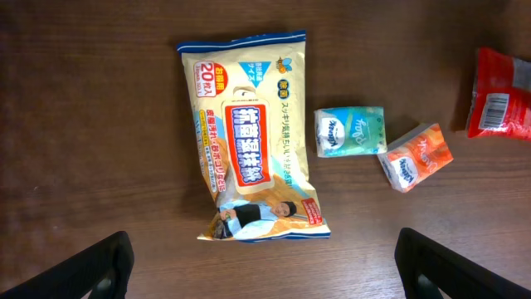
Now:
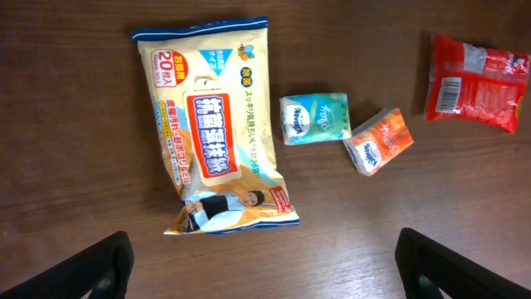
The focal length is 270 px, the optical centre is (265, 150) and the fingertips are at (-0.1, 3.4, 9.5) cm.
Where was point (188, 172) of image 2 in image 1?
[224, 179]
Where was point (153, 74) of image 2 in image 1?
[195, 84]
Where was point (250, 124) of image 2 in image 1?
[285, 135]
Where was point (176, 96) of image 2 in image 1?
[215, 106]
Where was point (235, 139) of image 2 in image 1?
[269, 149]
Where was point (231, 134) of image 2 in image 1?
[266, 145]
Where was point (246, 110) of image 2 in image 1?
[282, 121]
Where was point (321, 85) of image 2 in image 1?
[357, 99]
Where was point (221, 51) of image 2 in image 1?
[259, 63]
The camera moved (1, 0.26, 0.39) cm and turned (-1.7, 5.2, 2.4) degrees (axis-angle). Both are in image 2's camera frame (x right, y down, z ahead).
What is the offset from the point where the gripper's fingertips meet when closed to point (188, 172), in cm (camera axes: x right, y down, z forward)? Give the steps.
In image 1: (224, 179)
Lens distortion: small
With the camera's turn undone = (224, 179) rotated by (1.7, -5.2, -2.4) degrees = (200, 174)
Disparity in x = 200 - 188 = 12 px
Pixels from centre = 200 - 265 = -65 px
Depth = (focal length * move right - pixels from centre * move ahead) / disparity = (270 * 1 - (-65) * 0.39) / 12 = (270 - (-25.35)) / 12 = 295.35 / 12 = 24.6 cm
Right of the camera = (x - centre x) * depth / focal length = (188 - 265) * 24.6 / 270 = -7.0 cm
Down from the camera = (y - centre y) * depth / focal length = (172 - 150) * 24.6 / 270 = 2.0 cm
Offset = (right, down, depth) - fingertips = (-7.0, 2.0, 24.6) - (-0.1, 3.4, 9.5) = (-6.9, -1.4, 15.1) cm
Between the fingers? no
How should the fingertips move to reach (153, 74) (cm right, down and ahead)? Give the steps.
In image 1: (195, 84)
Lens distortion: small, but the parallax is too slight for a reliable depth
Depth by eye: about 25.6 cm
Right of the camera = (x - centre x) * depth / focal length = (153 - 265) * 25.6 / 270 = -10.6 cm
Down from the camera = (y - centre y) * depth / focal length = (74 - 150) * 25.6 / 270 = -7.2 cm
Offset = (right, down, depth) - fingertips = (-10.6, -7.2, 25.6) - (-0.1, 3.4, 9.5) = (-10.5, -10.6, 16.1) cm
Between the fingers? no
